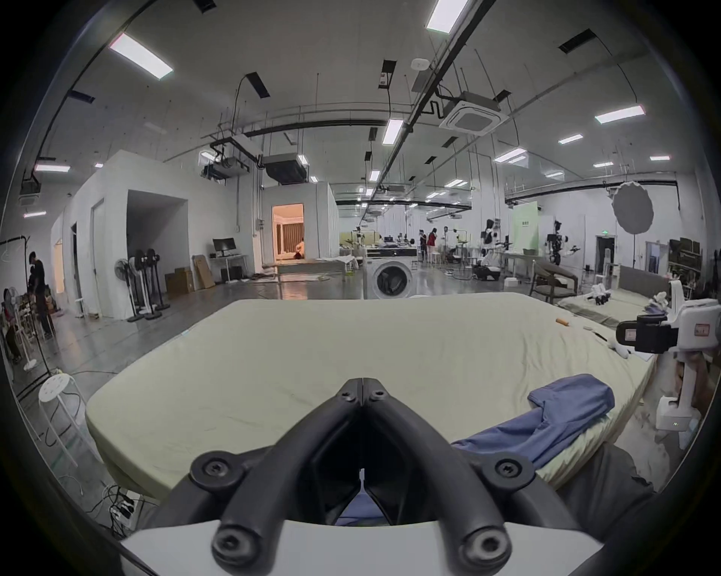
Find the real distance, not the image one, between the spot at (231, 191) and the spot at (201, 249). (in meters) 2.39
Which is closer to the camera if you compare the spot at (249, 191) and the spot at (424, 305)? spot at (424, 305)
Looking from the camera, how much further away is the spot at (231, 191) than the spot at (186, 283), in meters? 1.62
